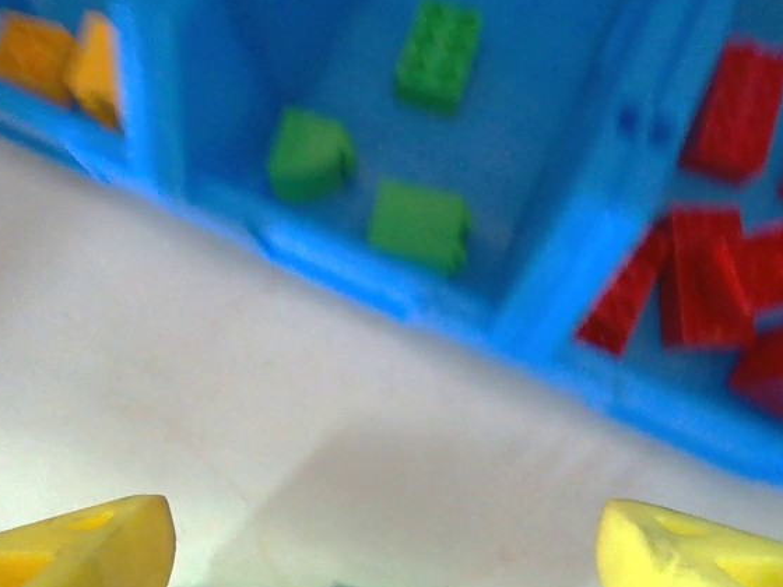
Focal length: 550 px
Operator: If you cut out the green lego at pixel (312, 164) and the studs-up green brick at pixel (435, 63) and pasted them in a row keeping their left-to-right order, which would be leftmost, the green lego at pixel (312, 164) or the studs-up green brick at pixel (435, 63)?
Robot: the green lego
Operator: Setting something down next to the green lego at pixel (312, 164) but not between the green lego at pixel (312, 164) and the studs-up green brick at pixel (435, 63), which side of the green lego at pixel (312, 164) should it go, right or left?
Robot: left
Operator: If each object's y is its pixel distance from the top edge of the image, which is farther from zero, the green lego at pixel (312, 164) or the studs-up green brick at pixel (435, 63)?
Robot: the green lego
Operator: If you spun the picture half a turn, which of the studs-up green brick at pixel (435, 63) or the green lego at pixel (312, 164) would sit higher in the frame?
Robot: the green lego
